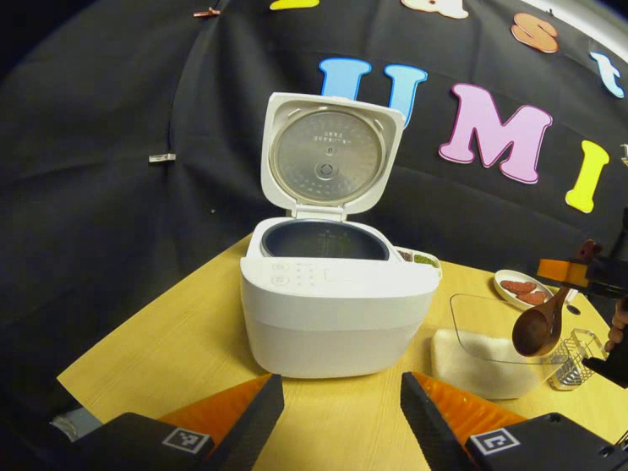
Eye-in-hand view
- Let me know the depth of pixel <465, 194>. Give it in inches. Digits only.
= 29.0
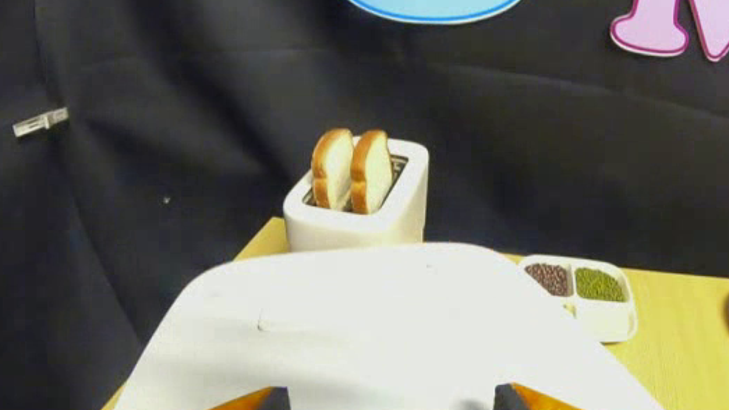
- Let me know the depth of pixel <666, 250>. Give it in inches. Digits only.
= 23.7
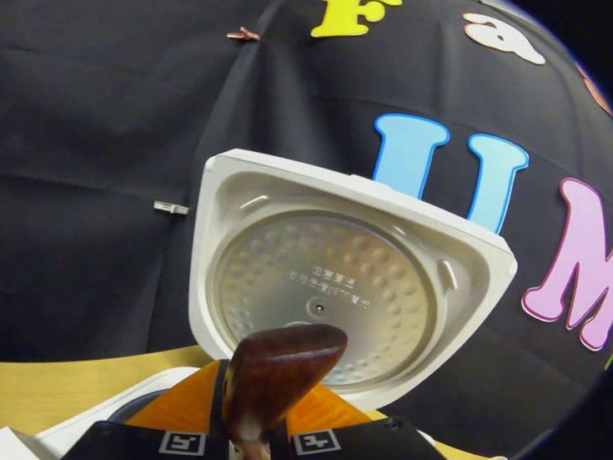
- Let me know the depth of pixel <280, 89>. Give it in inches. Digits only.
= 25.0
